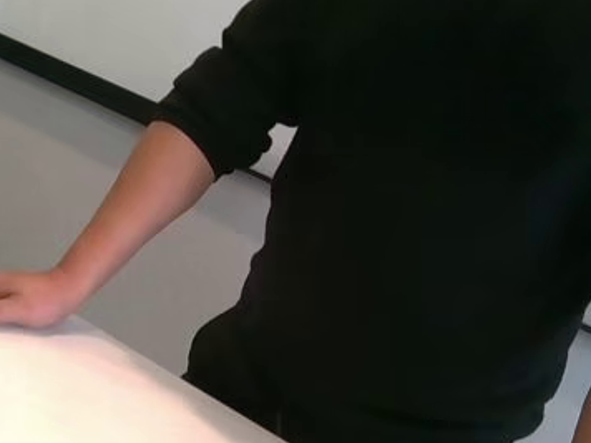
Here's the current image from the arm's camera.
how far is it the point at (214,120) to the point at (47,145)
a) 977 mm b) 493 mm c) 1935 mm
a
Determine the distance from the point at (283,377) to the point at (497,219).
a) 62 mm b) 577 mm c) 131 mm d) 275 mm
d
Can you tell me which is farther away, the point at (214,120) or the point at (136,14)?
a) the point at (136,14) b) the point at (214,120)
a
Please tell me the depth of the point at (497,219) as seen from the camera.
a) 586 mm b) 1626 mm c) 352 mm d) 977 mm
a
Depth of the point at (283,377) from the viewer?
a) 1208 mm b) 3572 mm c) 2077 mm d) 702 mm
d
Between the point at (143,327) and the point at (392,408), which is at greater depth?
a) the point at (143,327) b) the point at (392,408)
a
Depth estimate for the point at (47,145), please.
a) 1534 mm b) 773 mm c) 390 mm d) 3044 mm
a
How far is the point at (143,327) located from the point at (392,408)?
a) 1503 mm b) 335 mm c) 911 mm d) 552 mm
c
